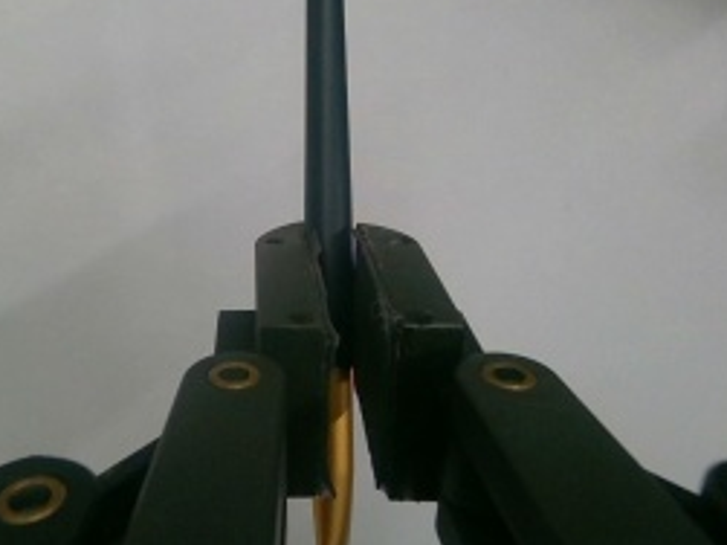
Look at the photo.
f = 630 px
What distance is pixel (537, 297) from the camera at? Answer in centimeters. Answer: Approx. 20.0 cm
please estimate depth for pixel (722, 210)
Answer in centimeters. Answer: Approx. 25.0 cm
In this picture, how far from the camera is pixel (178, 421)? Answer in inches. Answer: Approx. 2.5 in
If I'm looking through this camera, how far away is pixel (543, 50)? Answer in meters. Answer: Approx. 0.259 m
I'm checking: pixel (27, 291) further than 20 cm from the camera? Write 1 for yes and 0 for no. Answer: 0
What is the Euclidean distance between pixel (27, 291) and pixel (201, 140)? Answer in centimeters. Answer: Approx. 6.7 cm
